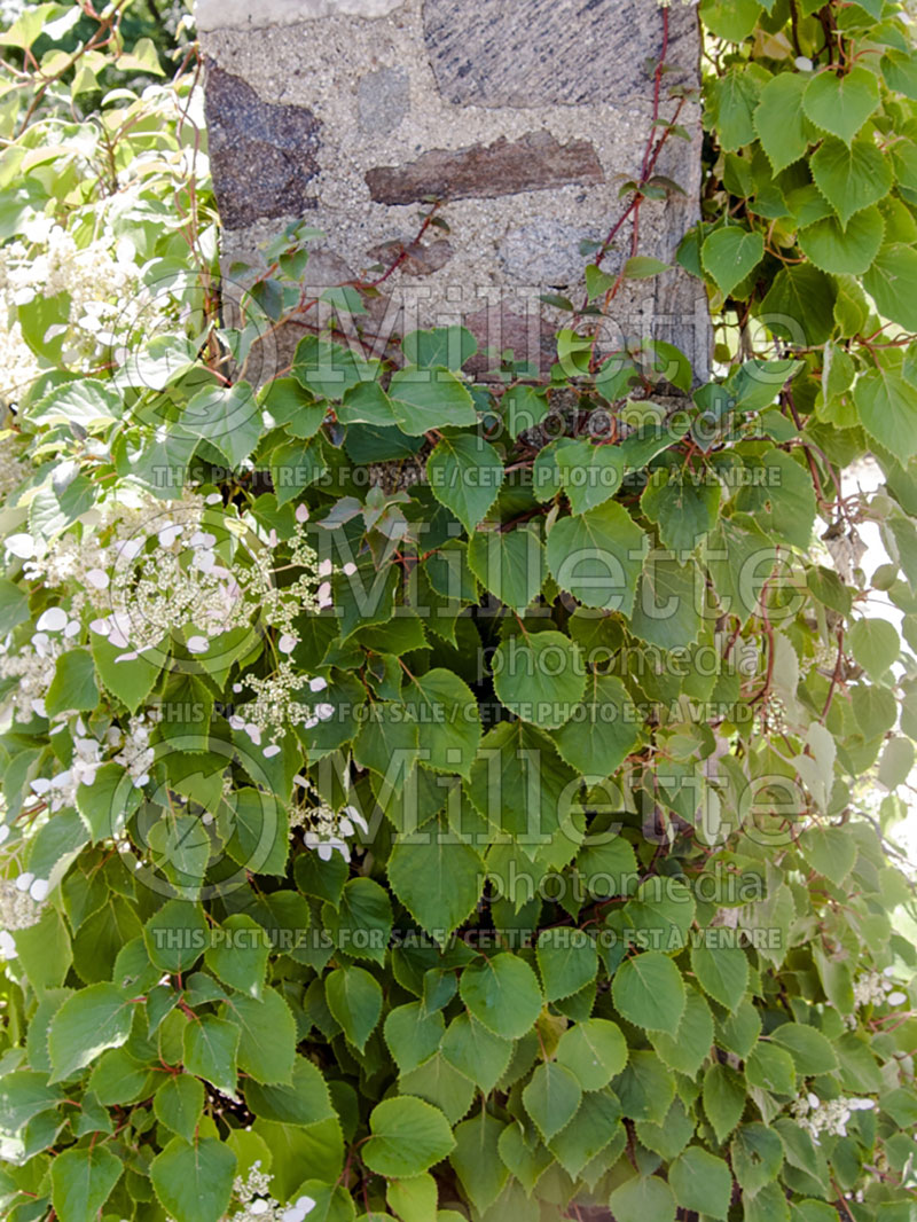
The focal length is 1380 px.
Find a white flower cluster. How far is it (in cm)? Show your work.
Location: (279, 705)
Edges: (230, 723), (327, 686)
Size in the image = √((327 − 230)² + (723 − 686)²) = 104 px
True size ≈ 7.5 cm
Distance from the camera = focal length × true size ÷ size in the image = 1380 × 7.5 ÷ 104 = 99.5 cm
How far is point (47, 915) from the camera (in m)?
1.091
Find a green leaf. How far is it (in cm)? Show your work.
Location: (520, 784)
Edges: (500, 723), (569, 855)
Size in the image = √((569 − 500)² + (855 − 723)²) = 149 px
True size ≈ 11.2 cm
Distance from the camera = focal length × true size ÷ size in the image = 1380 × 11.2 ÷ 149 = 103.7 cm
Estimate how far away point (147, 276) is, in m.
1.076
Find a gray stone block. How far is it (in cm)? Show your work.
Location: (258, 151)
Edges: (214, 65), (284, 216)
Size in the image = √((284 − 214)² + (216 − 65)²) = 166 px
True size ≈ 13.0 cm
Distance from the camera = focal length × true size ÷ size in the image = 1380 × 13.0 ÷ 166 = 108.1 cm
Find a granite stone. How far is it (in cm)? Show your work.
Location: (488, 170)
Edges: (368, 185), (596, 158)
Size in the image = √((596 − 368)² + (185 − 158)²) = 230 px
True size ≈ 18.0 cm
Distance from the camera = focal length × true size ÷ size in the image = 1380 × 18.0 ÷ 230 = 108.0 cm
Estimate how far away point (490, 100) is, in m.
1.073
